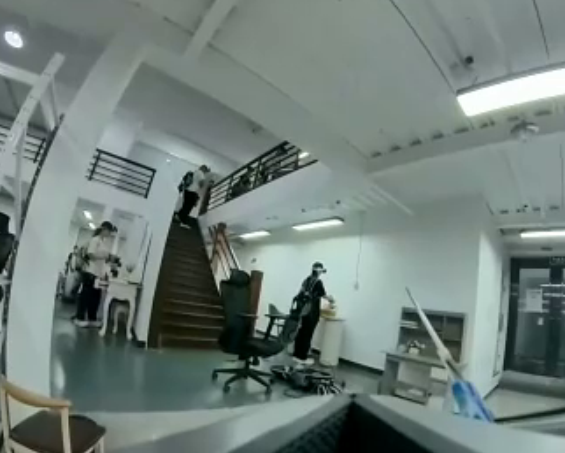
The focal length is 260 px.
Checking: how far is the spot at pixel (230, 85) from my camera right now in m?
1.96m
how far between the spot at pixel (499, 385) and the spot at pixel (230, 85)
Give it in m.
5.62m
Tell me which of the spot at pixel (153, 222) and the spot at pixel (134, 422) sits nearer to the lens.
the spot at pixel (134, 422)
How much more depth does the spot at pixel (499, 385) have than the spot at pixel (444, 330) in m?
0.56m
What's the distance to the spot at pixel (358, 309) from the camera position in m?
3.59m
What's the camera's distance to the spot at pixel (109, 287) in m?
3.21m
